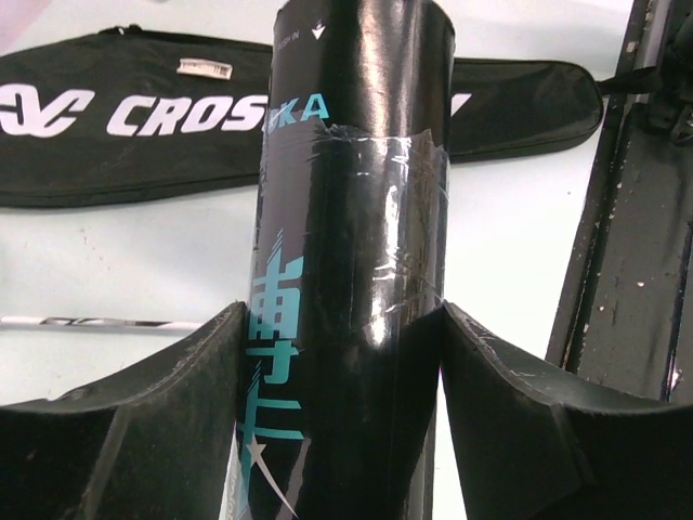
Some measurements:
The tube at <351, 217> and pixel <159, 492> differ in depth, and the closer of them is pixel <159, 492>.
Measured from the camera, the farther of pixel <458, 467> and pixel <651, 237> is pixel <651, 237>.
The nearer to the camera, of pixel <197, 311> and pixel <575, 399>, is pixel <575, 399>.
